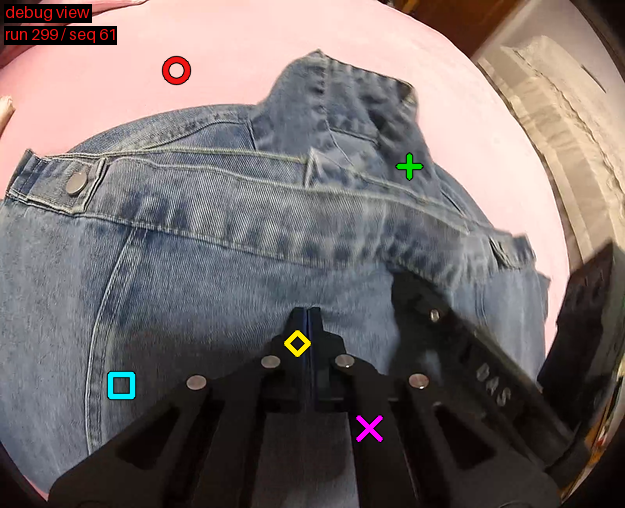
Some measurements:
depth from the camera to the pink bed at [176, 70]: 12.8 cm
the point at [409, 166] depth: 15.9 cm
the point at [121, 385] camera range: 7.8 cm
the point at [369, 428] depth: 4.8 cm
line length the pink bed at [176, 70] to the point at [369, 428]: 24.1 cm
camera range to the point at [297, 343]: 8.9 cm
